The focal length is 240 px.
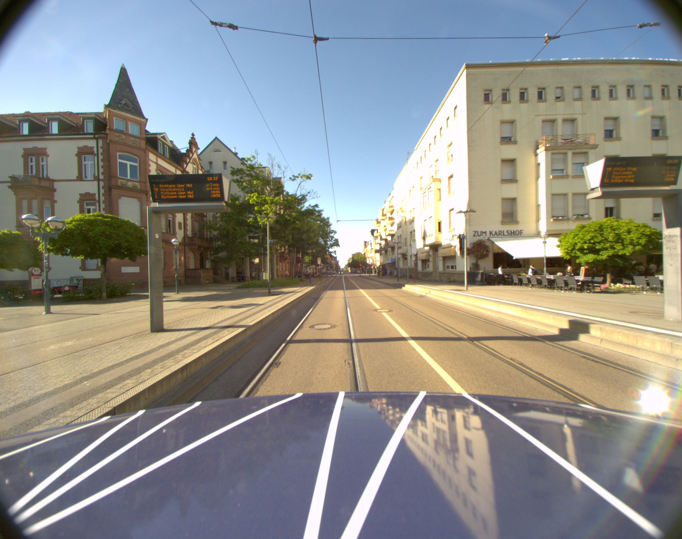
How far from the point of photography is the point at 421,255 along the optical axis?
31.4m

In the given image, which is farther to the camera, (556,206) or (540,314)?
(556,206)

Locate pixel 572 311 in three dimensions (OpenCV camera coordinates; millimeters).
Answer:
(6955, 1194, 7224)

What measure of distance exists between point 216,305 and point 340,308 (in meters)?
5.62

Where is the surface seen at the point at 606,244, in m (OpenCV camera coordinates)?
(14.55, -1.53, 13.22)

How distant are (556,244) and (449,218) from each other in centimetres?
871

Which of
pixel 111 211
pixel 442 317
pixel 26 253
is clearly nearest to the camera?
pixel 442 317

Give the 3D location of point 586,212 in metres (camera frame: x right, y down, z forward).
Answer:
(19.86, -4.82, 19.44)

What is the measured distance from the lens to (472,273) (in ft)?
63.2

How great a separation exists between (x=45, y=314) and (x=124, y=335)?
314 inches

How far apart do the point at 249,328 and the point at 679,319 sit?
1090 cm

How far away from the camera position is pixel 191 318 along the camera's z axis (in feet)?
25.7

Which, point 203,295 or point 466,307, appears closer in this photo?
point 466,307

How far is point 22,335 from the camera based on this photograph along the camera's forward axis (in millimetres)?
6794

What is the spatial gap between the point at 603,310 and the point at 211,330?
1139cm

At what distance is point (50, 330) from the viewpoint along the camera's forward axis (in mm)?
7269

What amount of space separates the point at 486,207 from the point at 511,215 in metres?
2.44

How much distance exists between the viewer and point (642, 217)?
20.1 metres

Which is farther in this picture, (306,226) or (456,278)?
(306,226)

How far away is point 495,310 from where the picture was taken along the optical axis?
780 centimetres

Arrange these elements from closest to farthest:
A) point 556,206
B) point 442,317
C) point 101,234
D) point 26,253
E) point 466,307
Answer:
point 442,317
point 466,307
point 101,234
point 26,253
point 556,206

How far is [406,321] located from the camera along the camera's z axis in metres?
7.55

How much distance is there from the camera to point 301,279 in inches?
1450
